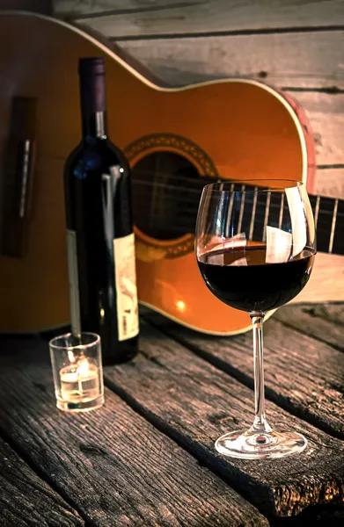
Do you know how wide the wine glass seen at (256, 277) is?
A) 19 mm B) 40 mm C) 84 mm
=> C
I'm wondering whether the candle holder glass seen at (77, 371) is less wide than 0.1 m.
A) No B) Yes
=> B
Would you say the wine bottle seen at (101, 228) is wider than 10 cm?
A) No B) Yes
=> A
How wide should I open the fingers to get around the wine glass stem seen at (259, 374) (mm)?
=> 7 mm
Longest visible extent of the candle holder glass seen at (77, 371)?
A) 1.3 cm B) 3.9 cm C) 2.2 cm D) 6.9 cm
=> D
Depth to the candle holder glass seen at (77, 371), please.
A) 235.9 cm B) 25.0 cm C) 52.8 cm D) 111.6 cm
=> D
